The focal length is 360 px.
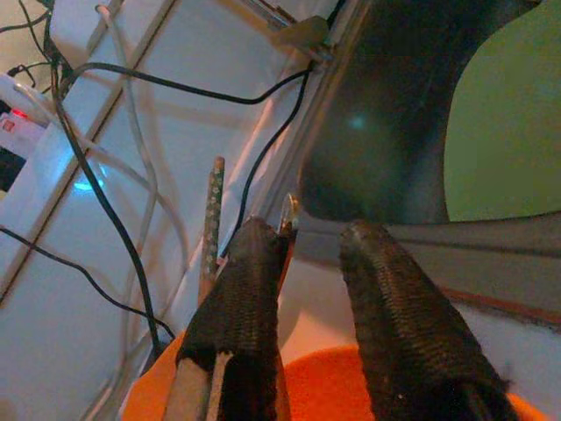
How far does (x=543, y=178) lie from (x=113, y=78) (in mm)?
423

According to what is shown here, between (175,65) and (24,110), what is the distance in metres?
0.170

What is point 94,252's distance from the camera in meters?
0.380

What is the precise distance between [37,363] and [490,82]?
53.8 centimetres

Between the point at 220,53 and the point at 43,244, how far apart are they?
0.958 feet

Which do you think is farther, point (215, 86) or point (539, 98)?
point (215, 86)

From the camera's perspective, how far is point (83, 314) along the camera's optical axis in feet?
1.248

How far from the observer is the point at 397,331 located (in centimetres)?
6.2

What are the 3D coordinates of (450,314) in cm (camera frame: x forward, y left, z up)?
(6.4, -3.0, -1.8)

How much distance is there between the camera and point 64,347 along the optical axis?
0.376 metres

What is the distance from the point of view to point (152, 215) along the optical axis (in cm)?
40.8

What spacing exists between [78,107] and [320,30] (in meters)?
0.278

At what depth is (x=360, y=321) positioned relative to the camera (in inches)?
3.01

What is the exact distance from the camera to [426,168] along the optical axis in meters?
0.414

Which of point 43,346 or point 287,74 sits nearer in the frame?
point 43,346

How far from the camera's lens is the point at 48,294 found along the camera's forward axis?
0.367 metres

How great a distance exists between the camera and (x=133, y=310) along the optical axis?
396 millimetres

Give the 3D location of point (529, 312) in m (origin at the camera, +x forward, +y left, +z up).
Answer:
(0.118, -0.082, -0.033)

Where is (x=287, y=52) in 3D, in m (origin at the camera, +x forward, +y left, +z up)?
(0.473, -0.007, 0.215)

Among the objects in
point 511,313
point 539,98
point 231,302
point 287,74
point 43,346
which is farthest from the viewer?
point 287,74

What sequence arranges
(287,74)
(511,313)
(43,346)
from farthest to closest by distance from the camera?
(287,74), (43,346), (511,313)

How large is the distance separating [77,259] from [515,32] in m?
0.483
